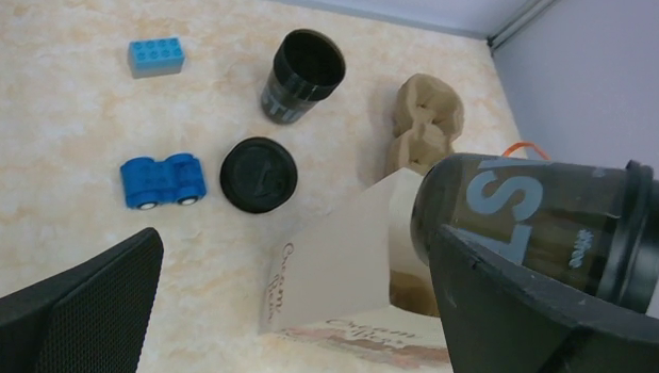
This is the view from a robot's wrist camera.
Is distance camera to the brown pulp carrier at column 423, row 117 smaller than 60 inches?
yes
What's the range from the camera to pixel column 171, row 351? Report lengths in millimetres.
489 millimetres
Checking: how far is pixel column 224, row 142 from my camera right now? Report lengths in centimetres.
61.3 centimetres
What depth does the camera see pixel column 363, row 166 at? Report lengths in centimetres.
70.9 centimetres
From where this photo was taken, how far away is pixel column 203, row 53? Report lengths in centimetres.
65.1 centimetres
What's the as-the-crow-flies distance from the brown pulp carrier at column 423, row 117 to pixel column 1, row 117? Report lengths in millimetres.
586 millimetres
